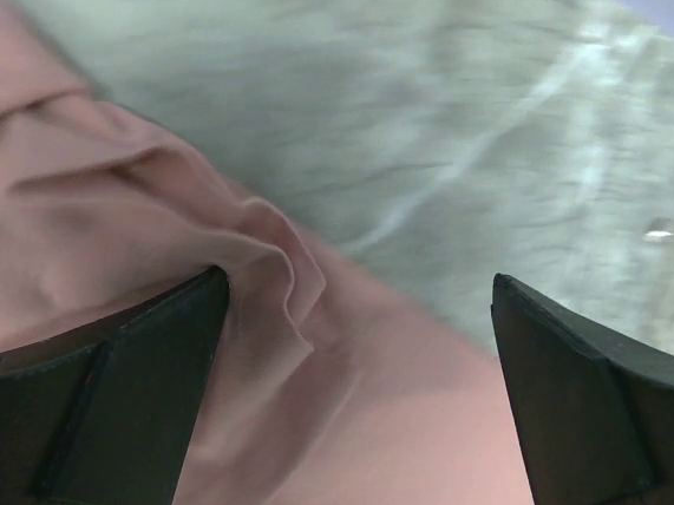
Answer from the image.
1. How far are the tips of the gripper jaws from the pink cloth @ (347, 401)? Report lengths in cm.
I'd put it at 6.0 cm.
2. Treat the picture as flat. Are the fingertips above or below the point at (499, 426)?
The fingertips appear above the point at (499, 426) in the picture.
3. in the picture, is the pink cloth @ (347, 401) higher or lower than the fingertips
The pink cloth @ (347, 401) is lower in the picture.
